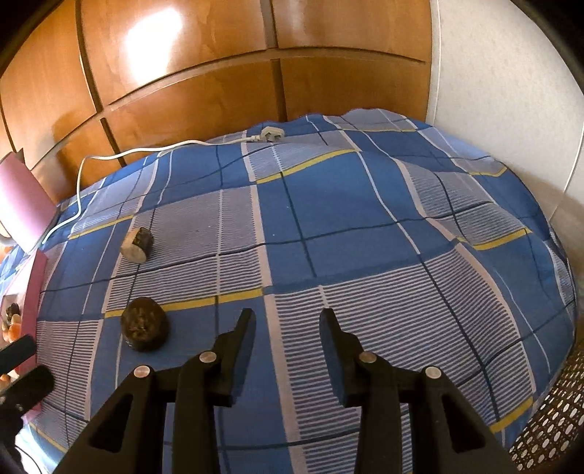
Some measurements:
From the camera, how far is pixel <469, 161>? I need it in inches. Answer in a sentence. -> The camera sees pixel <469, 161> at a depth of 10.8 in.
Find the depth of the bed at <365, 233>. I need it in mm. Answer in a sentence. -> The depth of the bed at <365, 233> is 190 mm.
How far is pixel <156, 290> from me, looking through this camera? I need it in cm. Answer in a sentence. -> In camera coordinates, pixel <156, 290> has a depth of 17.4 cm.
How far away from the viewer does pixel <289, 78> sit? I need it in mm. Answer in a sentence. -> The distance from the camera to pixel <289, 78> is 341 mm.
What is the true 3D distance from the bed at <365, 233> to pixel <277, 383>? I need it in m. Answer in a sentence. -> The distance of the bed at <365, 233> from pixel <277, 383> is about 0.141 m.
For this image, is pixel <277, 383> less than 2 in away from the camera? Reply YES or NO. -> NO
